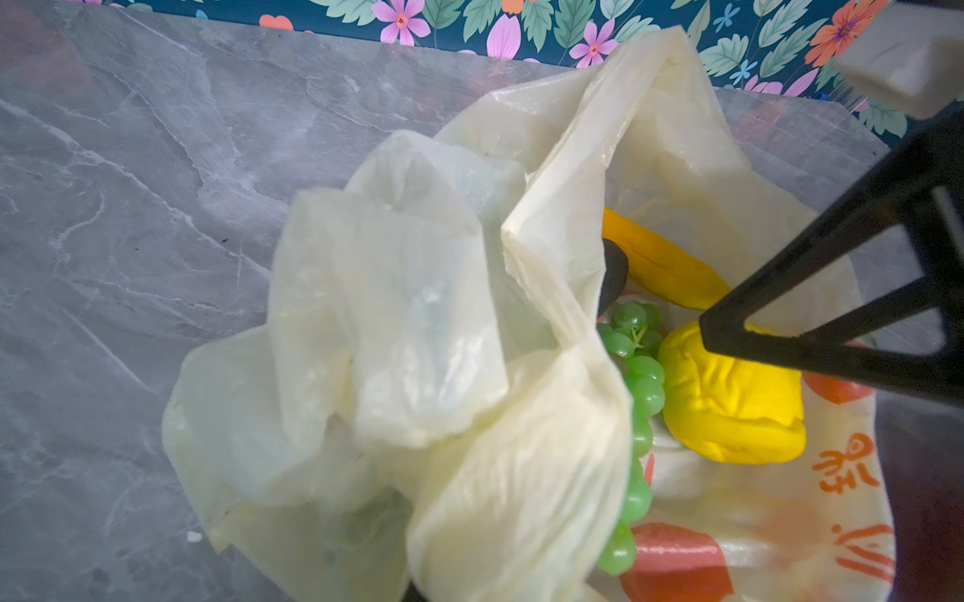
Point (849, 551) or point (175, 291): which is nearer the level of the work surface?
point (175, 291)
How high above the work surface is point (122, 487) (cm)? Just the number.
0.0
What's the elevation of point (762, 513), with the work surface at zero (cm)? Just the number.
2.8
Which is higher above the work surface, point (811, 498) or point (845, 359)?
point (845, 359)
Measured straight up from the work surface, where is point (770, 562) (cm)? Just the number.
3.2
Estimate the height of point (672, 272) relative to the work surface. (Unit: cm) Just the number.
4.4
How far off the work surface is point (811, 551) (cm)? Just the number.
3.8
